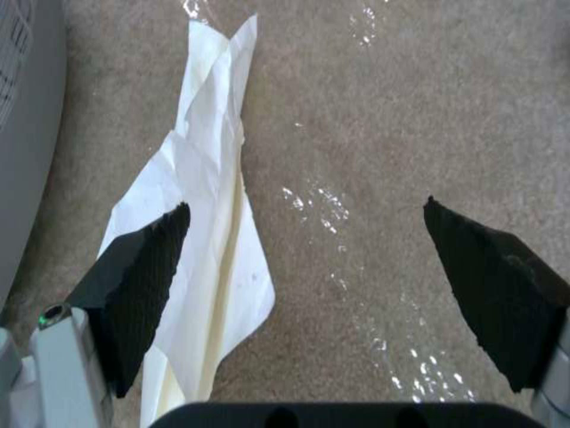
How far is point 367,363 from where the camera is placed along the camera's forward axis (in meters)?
0.188

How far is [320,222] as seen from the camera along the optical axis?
222 millimetres

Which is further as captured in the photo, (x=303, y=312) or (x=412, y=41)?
(x=412, y=41)

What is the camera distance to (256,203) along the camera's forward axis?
0.761 feet

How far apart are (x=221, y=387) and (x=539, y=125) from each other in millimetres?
289

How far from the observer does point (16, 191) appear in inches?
7.55

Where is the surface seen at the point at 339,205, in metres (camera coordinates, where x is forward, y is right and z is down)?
(0.225, 0.042, -0.005)

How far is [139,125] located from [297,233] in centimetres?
17.1

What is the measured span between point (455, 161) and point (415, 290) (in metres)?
0.091

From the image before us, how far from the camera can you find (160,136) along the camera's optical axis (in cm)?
26.4

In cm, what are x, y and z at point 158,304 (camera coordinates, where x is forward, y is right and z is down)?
(9.7, -4.3, 2.3)

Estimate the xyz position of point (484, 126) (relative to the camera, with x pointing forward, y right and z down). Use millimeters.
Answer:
(239, 166, -55)

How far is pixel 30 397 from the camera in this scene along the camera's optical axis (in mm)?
63

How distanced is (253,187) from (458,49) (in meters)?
0.217

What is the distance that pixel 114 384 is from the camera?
76mm

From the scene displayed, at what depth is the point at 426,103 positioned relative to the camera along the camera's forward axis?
0.253 m

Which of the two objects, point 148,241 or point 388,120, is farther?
point 388,120

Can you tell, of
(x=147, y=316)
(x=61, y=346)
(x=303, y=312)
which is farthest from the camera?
(x=303, y=312)

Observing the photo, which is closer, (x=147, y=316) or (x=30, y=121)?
(x=147, y=316)

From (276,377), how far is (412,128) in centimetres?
18.5

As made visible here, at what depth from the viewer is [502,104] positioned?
0.804ft

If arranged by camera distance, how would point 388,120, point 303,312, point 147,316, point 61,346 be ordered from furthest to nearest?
point 388,120, point 303,312, point 147,316, point 61,346

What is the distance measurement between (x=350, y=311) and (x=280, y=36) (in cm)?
21.6
